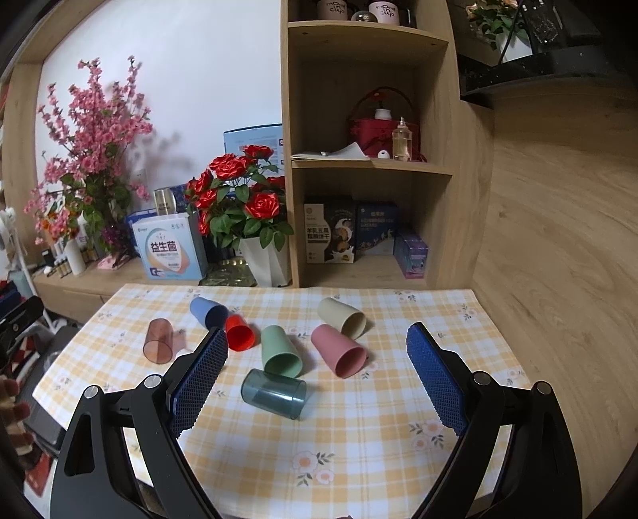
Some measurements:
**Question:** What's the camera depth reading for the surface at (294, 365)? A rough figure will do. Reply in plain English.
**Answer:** Looks like 44 centimeters.

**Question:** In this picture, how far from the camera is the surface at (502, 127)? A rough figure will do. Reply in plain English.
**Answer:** I'd say 41 centimeters.

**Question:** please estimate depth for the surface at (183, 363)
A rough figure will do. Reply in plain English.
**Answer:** About 8 centimeters.

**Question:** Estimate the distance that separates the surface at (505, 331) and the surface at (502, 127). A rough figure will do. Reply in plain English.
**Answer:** Around 51 centimeters, point to point.

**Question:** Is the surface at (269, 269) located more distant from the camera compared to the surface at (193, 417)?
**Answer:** Yes

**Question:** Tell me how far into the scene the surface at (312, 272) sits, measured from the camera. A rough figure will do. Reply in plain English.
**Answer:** 84 centimeters, roughly.

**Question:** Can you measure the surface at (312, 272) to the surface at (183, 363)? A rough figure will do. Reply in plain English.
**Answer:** The distance is about 76 centimeters.

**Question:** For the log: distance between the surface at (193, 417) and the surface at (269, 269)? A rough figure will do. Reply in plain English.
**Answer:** The distance is about 64 centimeters.

